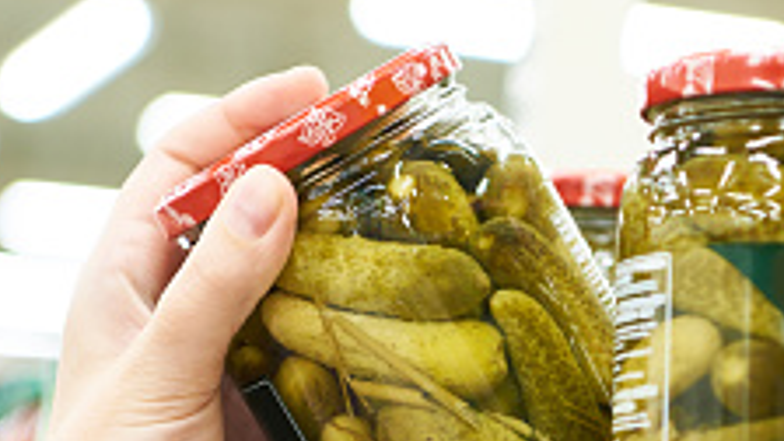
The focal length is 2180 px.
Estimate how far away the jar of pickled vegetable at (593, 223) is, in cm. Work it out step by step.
Endpoints: (607, 170), (608, 277)
Physical size: about 5.8 cm
Size in the image = sqrt((608 - 607)^2 + (277 - 170)^2) = 107 px
Depth = focal length * physical size / size in the image = 2180 * 5.8 / 107 = 118.2 cm
